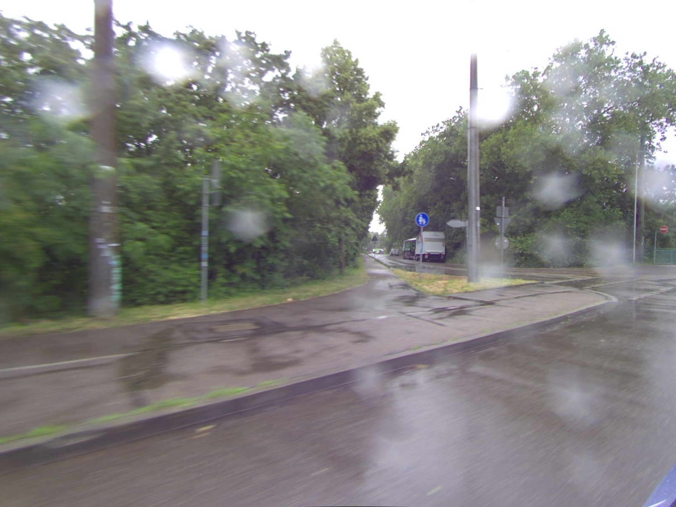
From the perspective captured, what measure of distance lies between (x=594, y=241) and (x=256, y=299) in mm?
30029

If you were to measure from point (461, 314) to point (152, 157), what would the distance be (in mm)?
8331

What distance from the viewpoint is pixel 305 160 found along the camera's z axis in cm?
1296

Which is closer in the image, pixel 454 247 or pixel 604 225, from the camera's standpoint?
pixel 604 225

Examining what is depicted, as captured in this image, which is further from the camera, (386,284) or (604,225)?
(604,225)

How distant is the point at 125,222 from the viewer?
897 cm

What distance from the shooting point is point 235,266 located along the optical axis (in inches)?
484

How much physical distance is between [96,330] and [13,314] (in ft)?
6.81

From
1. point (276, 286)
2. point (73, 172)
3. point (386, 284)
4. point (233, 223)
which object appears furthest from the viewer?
point (386, 284)

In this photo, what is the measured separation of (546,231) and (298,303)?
1121 inches

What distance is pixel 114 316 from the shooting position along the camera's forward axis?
8.11 metres

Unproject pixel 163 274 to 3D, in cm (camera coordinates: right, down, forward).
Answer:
(-400, 46, 985)

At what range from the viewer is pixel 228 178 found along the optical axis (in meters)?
10.6

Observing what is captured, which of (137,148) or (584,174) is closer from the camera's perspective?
(137,148)

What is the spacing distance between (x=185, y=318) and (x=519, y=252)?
31.2m

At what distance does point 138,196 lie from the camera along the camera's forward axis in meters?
10.8

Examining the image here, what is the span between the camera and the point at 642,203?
33691 mm

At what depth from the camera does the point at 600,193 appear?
108 ft

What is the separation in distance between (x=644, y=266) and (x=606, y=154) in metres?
8.58

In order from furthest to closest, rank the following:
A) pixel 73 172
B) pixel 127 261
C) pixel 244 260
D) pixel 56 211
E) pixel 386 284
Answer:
pixel 386 284, pixel 244 260, pixel 127 261, pixel 56 211, pixel 73 172

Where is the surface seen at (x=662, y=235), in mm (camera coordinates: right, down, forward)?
(28883, -1580, 35947)

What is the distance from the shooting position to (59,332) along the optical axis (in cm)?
679

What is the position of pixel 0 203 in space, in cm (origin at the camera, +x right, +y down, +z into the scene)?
(-524, -74, 677)
